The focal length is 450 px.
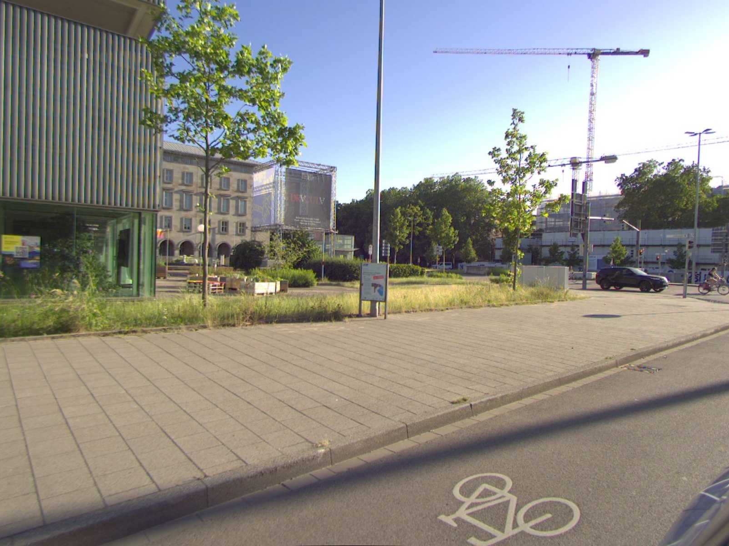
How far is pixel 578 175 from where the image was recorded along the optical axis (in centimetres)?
3347

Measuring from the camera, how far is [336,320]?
9.77 m

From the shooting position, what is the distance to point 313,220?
35733 millimetres

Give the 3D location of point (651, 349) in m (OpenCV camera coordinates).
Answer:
(5.23, 1.34, 8.43)

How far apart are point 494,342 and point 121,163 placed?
37.5 feet

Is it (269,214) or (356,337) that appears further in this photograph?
(269,214)

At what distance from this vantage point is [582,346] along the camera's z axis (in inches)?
322

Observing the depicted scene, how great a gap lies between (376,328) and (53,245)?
31.0 feet

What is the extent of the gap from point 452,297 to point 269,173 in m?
24.6

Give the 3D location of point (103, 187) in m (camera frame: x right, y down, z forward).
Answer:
(-7.48, -2.36, 12.71)

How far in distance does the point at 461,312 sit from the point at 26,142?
480 inches

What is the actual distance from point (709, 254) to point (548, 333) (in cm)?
8166

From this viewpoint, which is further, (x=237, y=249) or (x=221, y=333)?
(x=237, y=249)

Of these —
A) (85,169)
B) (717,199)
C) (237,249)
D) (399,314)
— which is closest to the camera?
(399,314)

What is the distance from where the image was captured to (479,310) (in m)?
12.7

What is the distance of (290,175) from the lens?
34.3 metres

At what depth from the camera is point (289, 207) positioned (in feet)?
113

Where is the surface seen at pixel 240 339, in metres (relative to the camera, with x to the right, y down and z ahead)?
(-2.00, 1.03, 7.22)

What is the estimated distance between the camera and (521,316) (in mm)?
11742

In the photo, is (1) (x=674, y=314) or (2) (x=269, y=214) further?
(2) (x=269, y=214)

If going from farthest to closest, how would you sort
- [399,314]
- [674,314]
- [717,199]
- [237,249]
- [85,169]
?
[717,199] > [237,249] > [674,314] > [85,169] > [399,314]

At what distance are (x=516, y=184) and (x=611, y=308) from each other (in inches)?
211

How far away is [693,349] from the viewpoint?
8948mm
